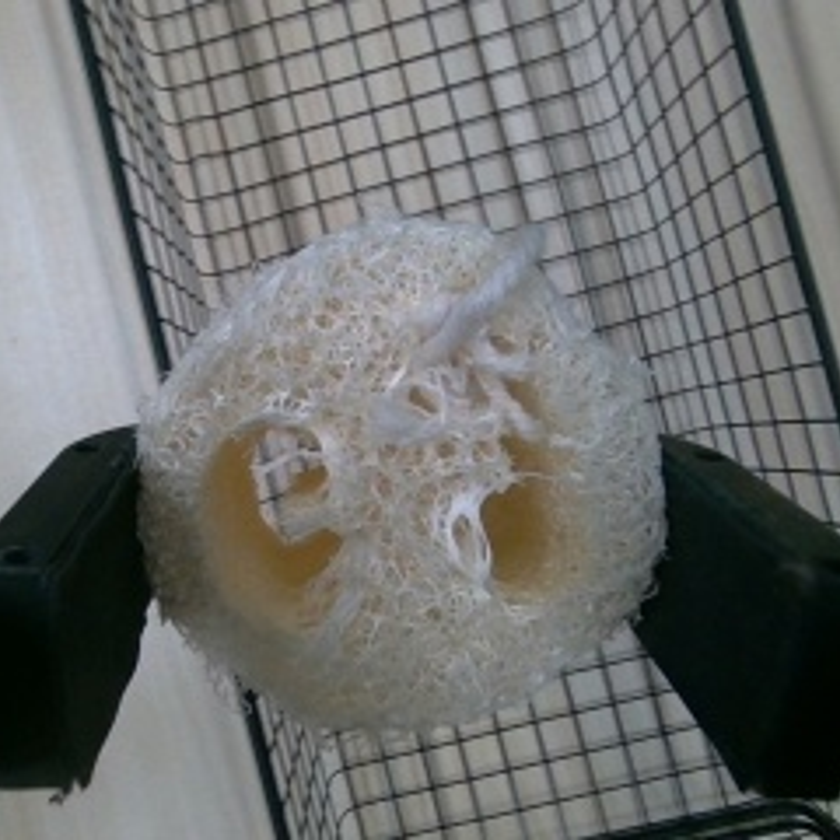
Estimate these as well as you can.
What's the minimum gripper opening that fits around the loofah sponge at (x=400, y=463) (centimetres)? Round it. about 6 cm
What distance is the loofah sponge at (x=400, y=463) from the camera at (centimetres)? Round it. about 8 cm
Looking at this photo, what's the depth of the basket at (x=554, y=113) (centimetres)? Round it. about 25 cm
